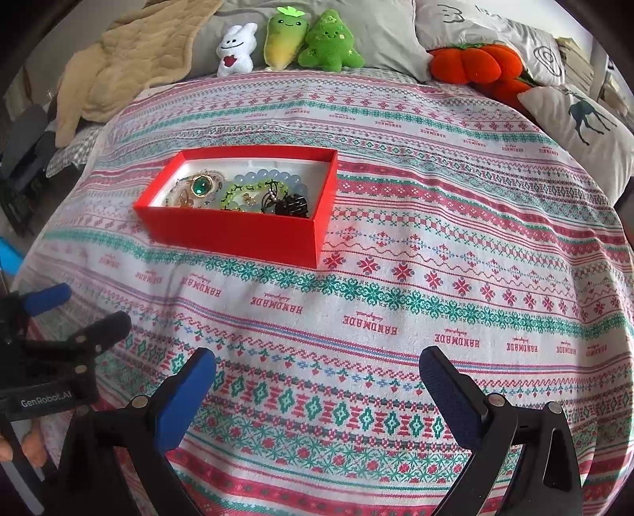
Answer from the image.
- the point at (298, 98) or the point at (373, 250) farther away: the point at (298, 98)
- the point at (235, 266) or the point at (296, 85) farther away: the point at (296, 85)
- the point at (416, 442) or the point at (342, 247) farther away: the point at (342, 247)
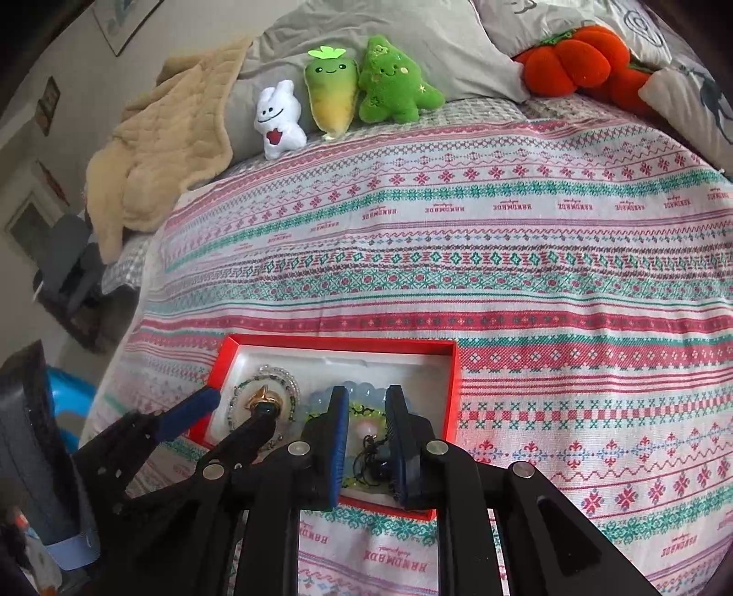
- the point at (164, 382) or the point at (438, 93) farther away: the point at (438, 93)
- the point at (595, 251) or the point at (438, 193) farther away: the point at (438, 193)
- the point at (332, 90) or the point at (360, 206) farther away: the point at (332, 90)
